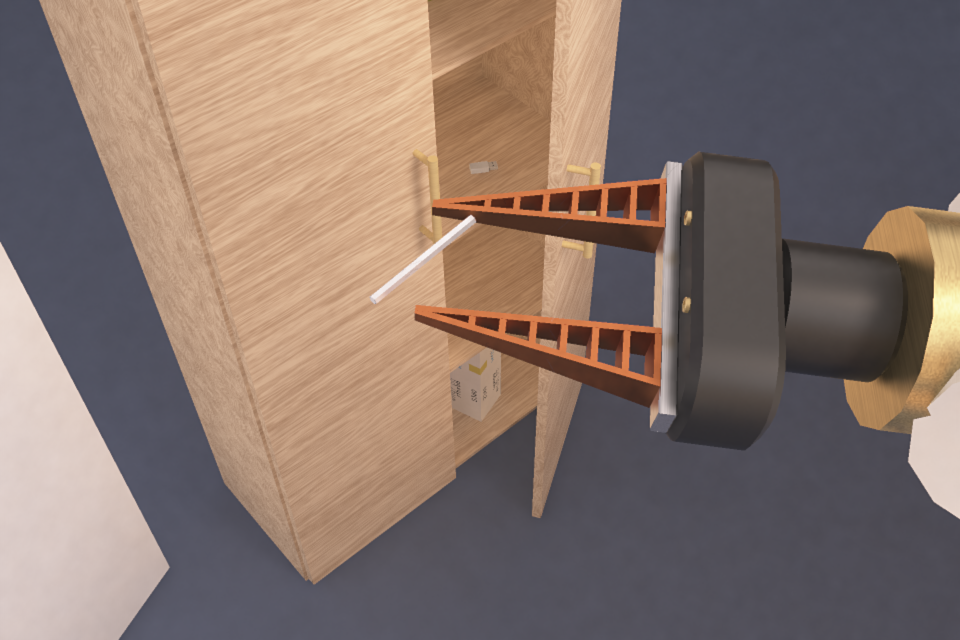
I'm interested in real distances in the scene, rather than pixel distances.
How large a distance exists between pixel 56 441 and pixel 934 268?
1109 mm

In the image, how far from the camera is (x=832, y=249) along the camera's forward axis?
0.343m

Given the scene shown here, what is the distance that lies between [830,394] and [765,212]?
59.45 inches

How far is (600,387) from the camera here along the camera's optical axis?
1.116 feet

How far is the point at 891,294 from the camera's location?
0.332 m

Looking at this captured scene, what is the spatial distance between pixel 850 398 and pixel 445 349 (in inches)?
40.97

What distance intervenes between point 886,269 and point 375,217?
0.840 metres

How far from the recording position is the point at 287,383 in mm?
1201

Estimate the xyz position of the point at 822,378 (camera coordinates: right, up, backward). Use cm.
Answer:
(59.2, -10.1, -177.7)

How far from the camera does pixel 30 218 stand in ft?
6.778

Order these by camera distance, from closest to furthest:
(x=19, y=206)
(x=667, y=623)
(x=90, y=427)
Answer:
(x=90, y=427), (x=667, y=623), (x=19, y=206)

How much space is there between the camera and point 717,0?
2539 millimetres

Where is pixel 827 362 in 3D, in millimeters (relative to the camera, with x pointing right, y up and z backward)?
(115, -14, -339)

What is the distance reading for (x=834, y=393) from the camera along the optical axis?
1.755 m

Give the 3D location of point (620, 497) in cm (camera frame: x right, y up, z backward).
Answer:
(22.3, -28.1, -162.9)

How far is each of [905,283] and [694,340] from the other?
0.078 m

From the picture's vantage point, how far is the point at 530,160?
1.378 meters

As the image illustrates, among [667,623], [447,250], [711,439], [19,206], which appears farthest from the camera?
[19,206]

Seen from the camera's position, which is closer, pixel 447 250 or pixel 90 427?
pixel 90 427

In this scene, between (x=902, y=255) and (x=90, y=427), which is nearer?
(x=902, y=255)

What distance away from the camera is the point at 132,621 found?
1.506 metres

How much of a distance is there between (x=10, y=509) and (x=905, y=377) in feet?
3.593
